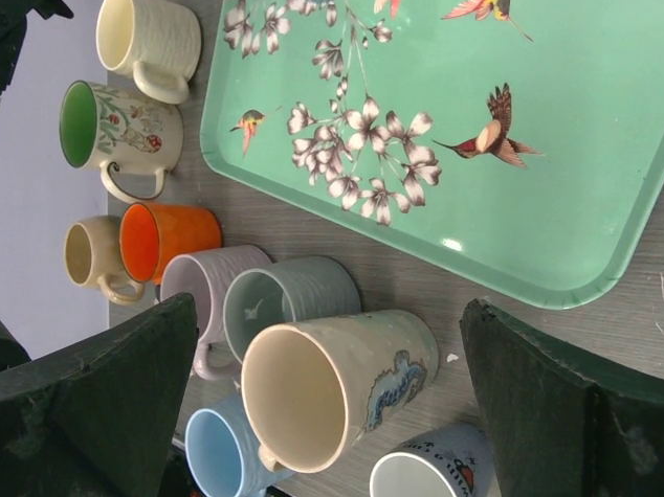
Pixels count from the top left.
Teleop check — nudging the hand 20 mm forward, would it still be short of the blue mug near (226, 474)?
yes
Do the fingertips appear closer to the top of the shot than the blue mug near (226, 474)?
Yes.
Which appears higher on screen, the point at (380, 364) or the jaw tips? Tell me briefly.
The jaw tips are higher in the photo.
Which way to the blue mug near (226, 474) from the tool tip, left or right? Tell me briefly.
Compared with the jaws, the blue mug near (226, 474) is off to the left.
